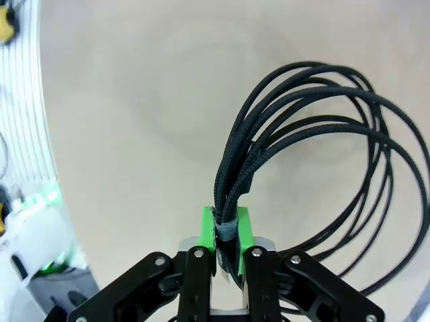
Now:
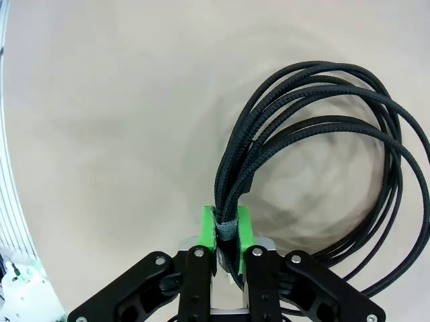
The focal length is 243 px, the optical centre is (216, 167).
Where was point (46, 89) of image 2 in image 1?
out of view
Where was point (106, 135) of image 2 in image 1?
out of view
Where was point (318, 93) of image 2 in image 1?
on the gripper
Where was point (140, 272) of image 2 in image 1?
on the gripper
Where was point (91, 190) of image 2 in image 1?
[104, 16]
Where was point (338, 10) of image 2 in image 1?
out of view
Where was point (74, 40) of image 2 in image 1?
out of view
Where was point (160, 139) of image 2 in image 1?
out of view
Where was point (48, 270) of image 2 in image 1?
[51, 124]
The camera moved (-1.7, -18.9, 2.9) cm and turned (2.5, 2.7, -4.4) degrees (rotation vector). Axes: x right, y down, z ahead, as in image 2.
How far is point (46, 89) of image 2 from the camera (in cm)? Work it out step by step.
Match in image 1: out of view, so can't triangulate
Depth ~ 16.6 cm
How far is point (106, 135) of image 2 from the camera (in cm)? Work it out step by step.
Match in image 1: out of view, so can't triangulate
Depth ~ 17.2 cm
